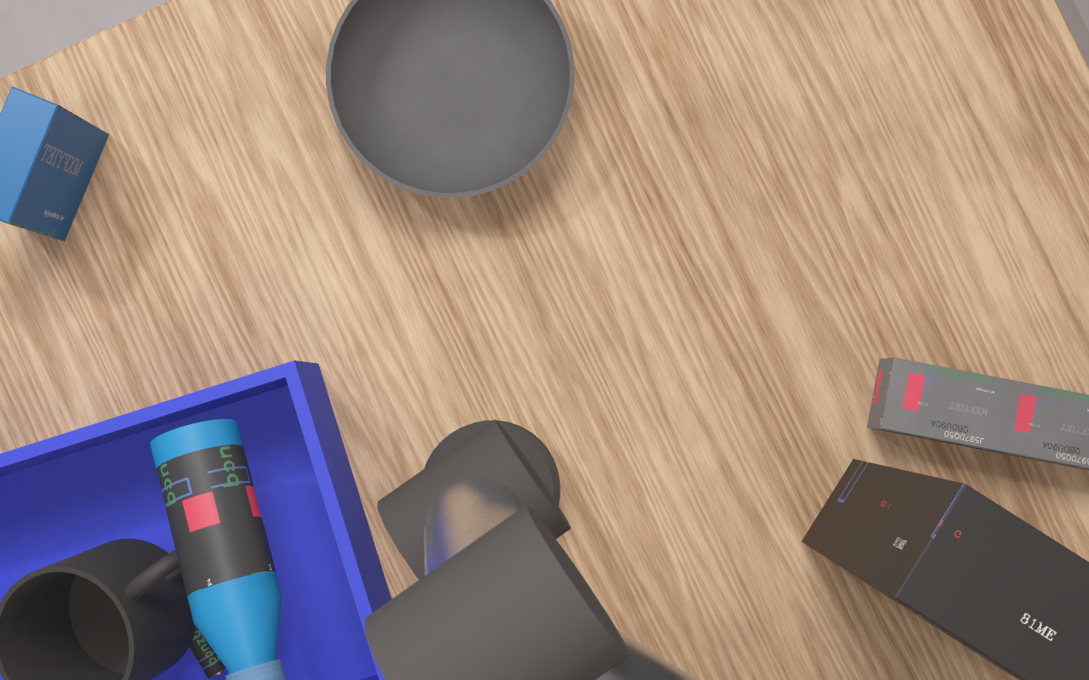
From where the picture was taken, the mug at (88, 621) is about 790 mm away.
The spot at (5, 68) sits 1722 mm from the camera.
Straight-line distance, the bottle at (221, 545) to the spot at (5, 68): 1255 mm.
